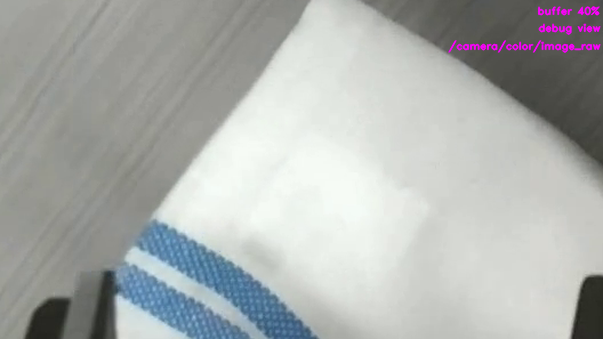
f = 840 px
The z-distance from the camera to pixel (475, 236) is 8.7 inches.
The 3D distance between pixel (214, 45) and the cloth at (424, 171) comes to 2.6 inches.
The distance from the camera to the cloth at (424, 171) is 8.5 inches.
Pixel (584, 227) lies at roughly 8.6 inches from the camera.
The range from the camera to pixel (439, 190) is 8.6 inches.
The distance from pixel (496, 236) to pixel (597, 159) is 1.4 inches.
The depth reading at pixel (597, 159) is 9.1 inches.
